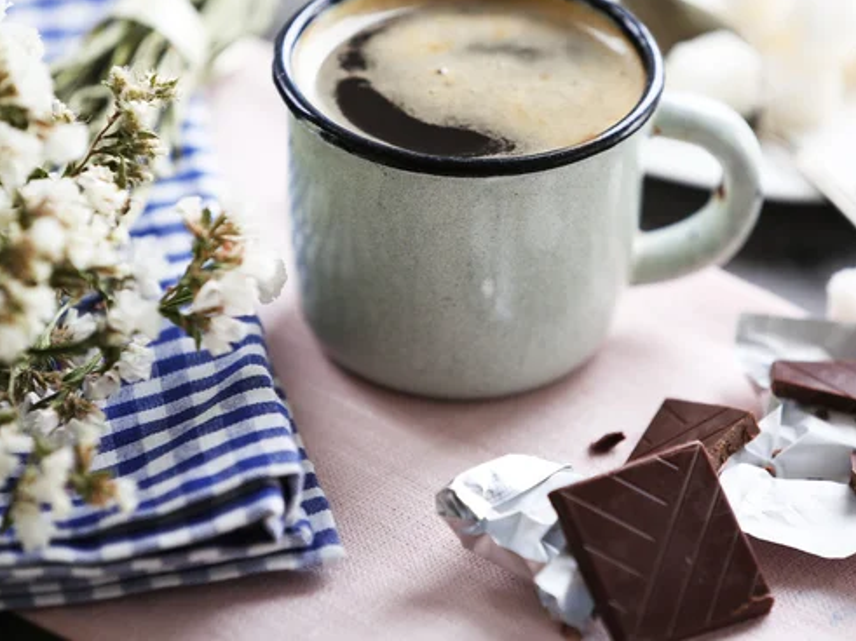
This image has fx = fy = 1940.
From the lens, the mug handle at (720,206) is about 0.413 metres away.
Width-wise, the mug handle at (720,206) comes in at 0.028 metres.
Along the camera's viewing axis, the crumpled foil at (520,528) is 0.359 metres out.
